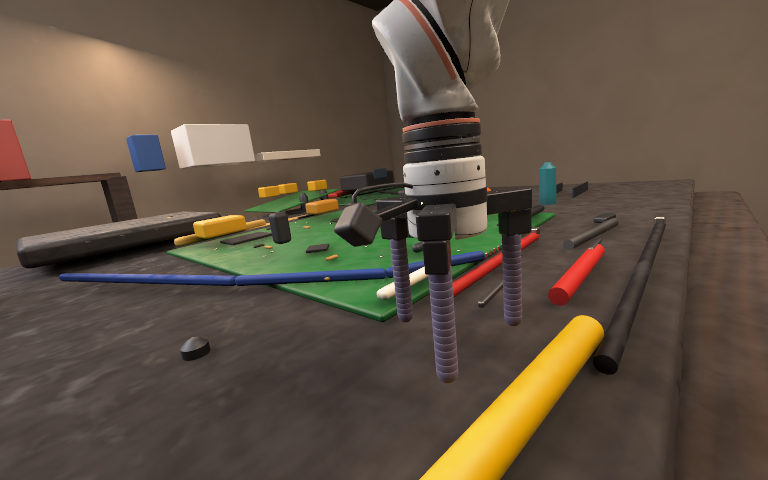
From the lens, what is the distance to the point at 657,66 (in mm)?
2214

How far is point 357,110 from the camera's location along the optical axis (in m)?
3.435

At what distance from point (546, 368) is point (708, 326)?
333 mm

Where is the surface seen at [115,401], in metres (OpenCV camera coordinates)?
(-0.263, 0.158, 0.327)

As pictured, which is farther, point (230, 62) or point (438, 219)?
point (230, 62)

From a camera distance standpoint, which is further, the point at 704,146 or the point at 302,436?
the point at 704,146

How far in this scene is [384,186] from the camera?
0.841ft

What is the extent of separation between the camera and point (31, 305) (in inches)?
26.32

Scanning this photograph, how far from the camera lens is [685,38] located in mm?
2099

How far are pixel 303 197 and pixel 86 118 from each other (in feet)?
4.581

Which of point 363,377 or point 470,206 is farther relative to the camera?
point 363,377

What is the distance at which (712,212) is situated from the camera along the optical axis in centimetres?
98.5

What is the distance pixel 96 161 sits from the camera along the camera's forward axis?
1.966 metres

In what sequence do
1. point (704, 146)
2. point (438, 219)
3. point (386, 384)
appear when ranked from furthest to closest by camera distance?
point (704, 146) → point (386, 384) → point (438, 219)

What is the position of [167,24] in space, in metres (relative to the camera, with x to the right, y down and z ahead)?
(-1.408, -1.402, 2.178)

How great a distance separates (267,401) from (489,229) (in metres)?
0.653

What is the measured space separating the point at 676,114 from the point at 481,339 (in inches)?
108.57

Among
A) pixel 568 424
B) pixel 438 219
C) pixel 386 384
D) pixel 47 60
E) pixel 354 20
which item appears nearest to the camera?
pixel 438 219

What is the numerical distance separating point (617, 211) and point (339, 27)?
318.6cm

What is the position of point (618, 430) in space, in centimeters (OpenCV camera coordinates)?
(16.2, 13.1, 23.1)

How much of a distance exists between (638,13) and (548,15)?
23.02 inches

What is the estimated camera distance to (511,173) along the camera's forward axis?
9.900 ft

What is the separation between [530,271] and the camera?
54.4cm
